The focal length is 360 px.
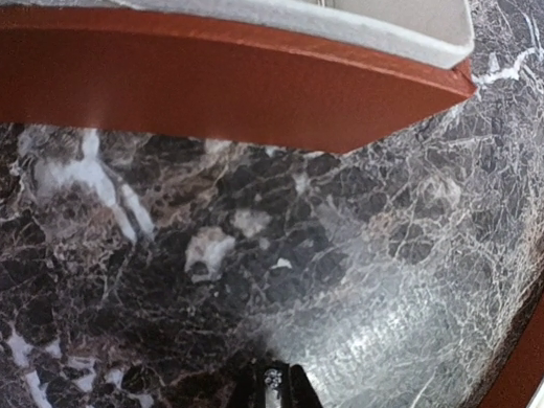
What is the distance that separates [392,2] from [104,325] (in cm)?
11.7

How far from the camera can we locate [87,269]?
0.300 ft

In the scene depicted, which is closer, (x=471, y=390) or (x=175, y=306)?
(x=175, y=306)

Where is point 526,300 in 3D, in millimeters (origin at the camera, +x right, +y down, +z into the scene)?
(122, 47, 138)

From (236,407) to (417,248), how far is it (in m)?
0.083

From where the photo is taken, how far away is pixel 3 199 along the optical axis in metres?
0.085

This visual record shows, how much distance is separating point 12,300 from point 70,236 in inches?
1.11

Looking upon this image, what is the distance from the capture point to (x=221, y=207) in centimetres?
10.3

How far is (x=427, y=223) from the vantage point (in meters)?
0.123

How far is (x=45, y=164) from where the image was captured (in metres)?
0.090

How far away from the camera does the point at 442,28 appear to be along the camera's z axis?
0.197 ft

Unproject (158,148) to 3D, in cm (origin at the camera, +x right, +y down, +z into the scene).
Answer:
(-3.3, -1.6, 9.9)

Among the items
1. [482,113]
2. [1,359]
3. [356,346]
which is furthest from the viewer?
[482,113]

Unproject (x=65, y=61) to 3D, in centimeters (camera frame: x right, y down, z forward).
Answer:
(-3.6, -2.5, 5.2)

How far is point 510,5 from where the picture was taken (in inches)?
6.12

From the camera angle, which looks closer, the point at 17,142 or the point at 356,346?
the point at 17,142

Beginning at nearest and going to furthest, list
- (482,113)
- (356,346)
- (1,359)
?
(1,359) < (356,346) < (482,113)

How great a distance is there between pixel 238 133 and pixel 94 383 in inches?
3.33

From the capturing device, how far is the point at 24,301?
0.085m

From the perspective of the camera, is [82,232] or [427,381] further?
[427,381]

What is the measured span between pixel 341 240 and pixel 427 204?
3.8 centimetres

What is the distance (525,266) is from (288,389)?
0.128 meters

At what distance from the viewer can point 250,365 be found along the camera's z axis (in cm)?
10.2
